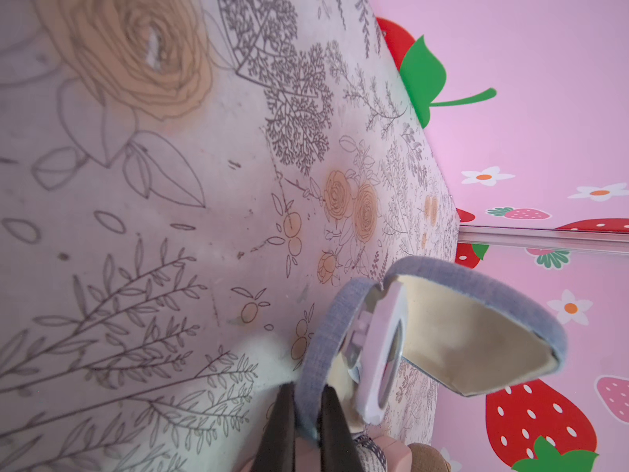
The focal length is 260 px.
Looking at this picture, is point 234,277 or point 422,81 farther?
point 422,81

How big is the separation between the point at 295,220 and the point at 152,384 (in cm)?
7.8

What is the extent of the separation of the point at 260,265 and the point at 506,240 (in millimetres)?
630

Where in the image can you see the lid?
[474,334]

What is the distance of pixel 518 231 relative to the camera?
54.8 cm

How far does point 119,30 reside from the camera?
0.068 m

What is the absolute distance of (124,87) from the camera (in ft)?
0.227

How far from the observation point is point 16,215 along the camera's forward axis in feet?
0.182

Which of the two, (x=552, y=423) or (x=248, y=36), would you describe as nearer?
(x=248, y=36)

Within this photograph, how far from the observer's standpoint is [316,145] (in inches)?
5.31

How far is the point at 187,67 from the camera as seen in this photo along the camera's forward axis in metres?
0.081

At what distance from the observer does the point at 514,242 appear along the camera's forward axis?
557 mm

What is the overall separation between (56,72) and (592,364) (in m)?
0.742

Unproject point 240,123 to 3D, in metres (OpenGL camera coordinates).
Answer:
(-0.027, 0.038, -0.098)

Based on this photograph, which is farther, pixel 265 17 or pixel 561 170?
pixel 561 170

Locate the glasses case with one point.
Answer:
(321,339)

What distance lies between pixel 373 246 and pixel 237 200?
12.7 centimetres

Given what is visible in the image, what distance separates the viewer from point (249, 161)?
0.102m

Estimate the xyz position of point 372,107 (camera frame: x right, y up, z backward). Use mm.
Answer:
(39, 81, -182)
